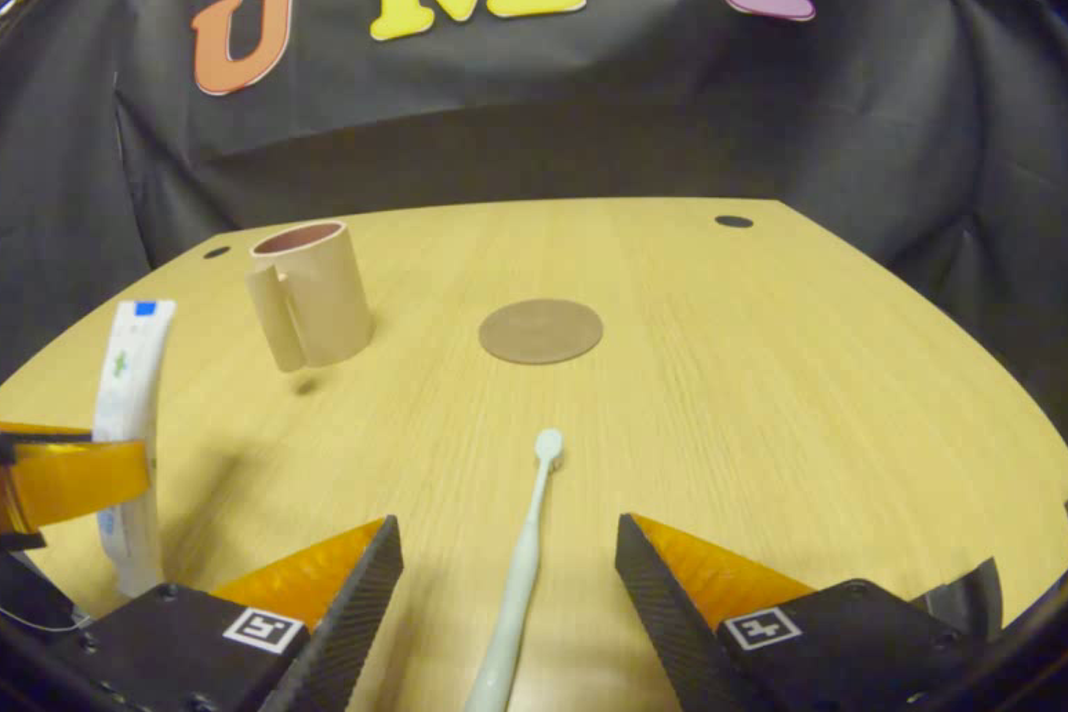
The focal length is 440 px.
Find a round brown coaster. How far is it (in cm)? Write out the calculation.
Location: (542, 330)
Endpoints: (479, 331), (602, 331)
Size in pixels = 602 - 479 = 123 px
Physical size ≈ 9.0 cm
Distance = focal length · physical size / size in pixels = 440 · 9.0 / 123 = 32.2 cm
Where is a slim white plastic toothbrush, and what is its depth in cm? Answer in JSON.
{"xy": [505, 636], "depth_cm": 11.7}
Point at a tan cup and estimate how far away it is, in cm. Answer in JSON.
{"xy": [304, 282], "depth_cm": 27.4}
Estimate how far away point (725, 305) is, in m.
0.324
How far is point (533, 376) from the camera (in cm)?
27.1
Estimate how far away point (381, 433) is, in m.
0.233
